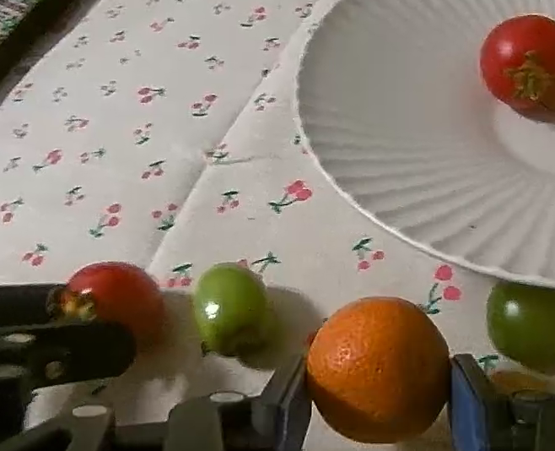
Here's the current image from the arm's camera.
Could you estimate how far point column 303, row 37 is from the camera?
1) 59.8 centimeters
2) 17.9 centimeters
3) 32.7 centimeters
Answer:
3
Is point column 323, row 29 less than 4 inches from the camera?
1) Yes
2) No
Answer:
2
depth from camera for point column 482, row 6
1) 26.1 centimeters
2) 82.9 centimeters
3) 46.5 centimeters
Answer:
1
